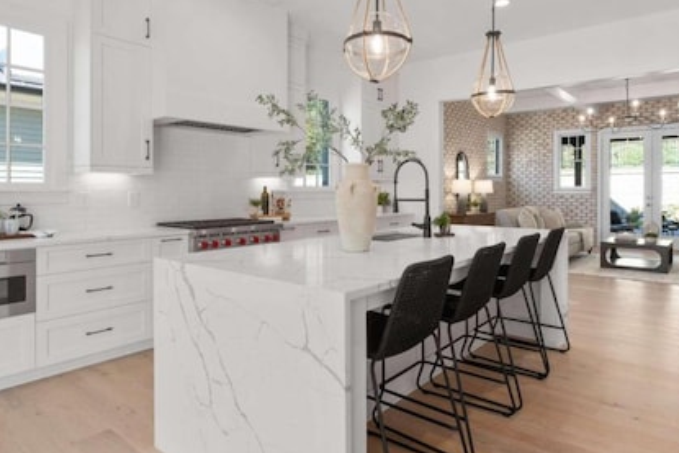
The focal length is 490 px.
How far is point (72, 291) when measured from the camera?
3369 millimetres

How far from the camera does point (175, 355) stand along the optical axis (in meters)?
2.23

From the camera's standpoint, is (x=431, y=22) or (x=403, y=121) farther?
(x=431, y=22)

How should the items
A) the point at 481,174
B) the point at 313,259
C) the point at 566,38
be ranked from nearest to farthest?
1. the point at 313,259
2. the point at 566,38
3. the point at 481,174

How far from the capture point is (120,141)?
3.80m

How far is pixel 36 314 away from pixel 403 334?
8.34ft

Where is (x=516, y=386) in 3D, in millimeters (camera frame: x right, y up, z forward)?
(1010, -903, 2793)

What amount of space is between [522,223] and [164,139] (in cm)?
535

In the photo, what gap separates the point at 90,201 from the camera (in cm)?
394

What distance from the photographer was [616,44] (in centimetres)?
495

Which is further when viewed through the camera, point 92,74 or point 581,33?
point 581,33

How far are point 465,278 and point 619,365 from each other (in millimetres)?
1652

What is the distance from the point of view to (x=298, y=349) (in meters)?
1.70

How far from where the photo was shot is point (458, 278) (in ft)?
8.24

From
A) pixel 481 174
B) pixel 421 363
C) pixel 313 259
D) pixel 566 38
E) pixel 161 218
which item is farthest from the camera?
pixel 481 174

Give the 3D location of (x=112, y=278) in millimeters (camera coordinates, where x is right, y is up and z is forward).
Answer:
(-1601, -357, 3565)

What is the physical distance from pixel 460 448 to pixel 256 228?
2.62 meters

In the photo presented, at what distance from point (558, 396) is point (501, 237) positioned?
100 centimetres

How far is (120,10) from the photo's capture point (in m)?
3.74

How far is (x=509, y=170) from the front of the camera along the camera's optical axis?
1045 centimetres

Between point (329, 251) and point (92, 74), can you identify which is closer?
point (329, 251)

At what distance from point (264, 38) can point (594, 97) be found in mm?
6575

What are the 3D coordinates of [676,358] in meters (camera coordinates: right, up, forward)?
(2.35, -0.91, 3.35)
